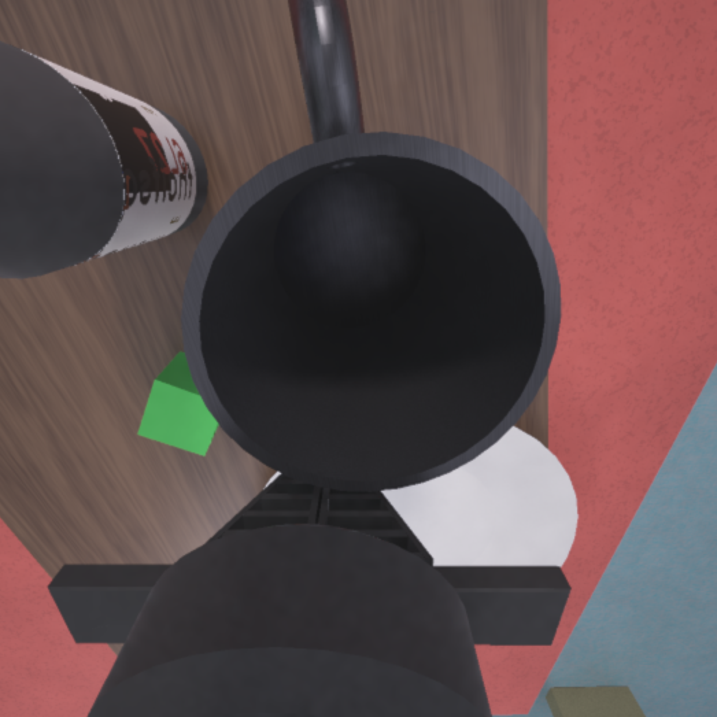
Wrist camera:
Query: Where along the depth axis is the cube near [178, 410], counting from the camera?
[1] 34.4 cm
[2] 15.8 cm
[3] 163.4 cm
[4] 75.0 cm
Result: [2] 15.8 cm
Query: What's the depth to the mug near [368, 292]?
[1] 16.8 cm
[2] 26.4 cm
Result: [1] 16.8 cm
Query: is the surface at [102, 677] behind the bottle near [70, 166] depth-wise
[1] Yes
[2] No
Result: [1] Yes
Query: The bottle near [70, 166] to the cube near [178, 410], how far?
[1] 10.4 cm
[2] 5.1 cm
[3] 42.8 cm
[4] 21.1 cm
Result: [1] 10.4 cm
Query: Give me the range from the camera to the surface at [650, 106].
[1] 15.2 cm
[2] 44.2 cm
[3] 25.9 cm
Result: [1] 15.2 cm
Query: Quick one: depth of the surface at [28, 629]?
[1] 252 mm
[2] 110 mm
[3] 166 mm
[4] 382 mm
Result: [1] 252 mm
